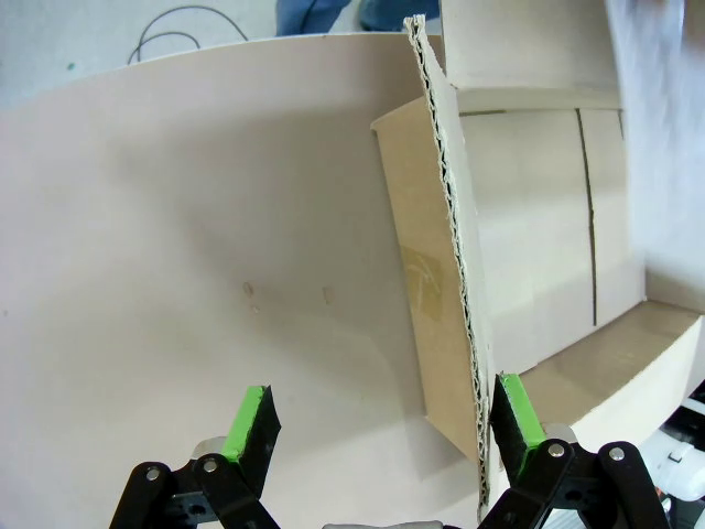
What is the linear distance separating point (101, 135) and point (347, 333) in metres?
0.229

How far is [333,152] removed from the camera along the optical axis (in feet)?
0.904

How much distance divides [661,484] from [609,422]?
0.562 metres

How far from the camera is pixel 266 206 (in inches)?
10.49

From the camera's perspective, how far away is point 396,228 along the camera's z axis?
300mm

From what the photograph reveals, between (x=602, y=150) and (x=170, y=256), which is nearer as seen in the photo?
(x=170, y=256)

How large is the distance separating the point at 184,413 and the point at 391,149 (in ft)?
0.800

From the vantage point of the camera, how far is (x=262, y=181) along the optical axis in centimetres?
26.3

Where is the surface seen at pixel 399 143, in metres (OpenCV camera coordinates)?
(0.031, -0.083, 0.253)

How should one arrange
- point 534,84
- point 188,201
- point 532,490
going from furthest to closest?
1. point 188,201
2. point 534,84
3. point 532,490

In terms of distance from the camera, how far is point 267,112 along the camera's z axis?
0.257m

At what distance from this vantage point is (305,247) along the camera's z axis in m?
0.280

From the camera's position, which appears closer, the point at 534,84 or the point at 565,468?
the point at 565,468

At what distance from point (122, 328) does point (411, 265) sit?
0.698 feet

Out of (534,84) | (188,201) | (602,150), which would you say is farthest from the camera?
(602,150)

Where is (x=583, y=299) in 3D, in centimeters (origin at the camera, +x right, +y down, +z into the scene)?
(24.7, 3.1, 37.9)

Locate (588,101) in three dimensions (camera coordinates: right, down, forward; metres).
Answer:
(0.215, -0.153, 0.296)

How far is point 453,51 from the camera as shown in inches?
7.18

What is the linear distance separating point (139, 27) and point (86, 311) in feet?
3.492

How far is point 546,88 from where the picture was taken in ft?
0.704

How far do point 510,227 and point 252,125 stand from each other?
0.228 metres

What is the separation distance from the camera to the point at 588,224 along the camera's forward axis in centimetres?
36.7

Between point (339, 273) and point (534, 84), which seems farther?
point (339, 273)
